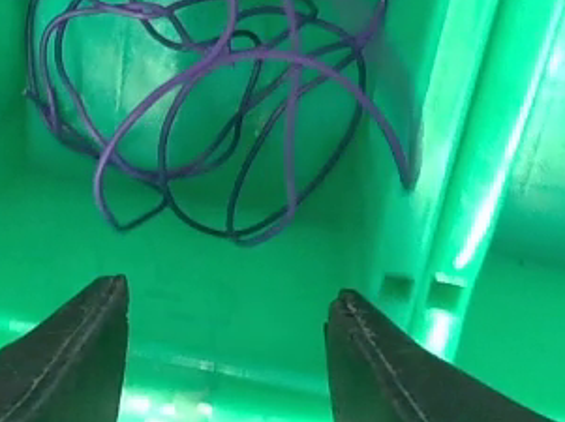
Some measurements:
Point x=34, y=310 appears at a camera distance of 16 cm.
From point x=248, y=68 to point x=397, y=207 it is 8 cm.
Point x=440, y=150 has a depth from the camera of 14 cm.
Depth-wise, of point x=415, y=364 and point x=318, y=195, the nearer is point x=415, y=364.
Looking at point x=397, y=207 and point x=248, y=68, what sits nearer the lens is point x=397, y=207.
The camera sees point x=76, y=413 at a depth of 10 cm.
